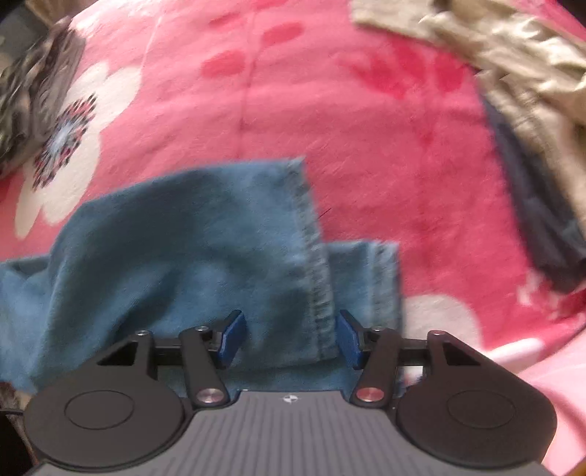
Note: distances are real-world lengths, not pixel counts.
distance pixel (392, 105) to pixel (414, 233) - 10.4 cm
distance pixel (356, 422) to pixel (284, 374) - 9.7 cm
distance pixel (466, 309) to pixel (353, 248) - 9.7 cm
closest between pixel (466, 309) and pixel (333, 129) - pixel (466, 309)
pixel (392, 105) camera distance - 18.5 cm
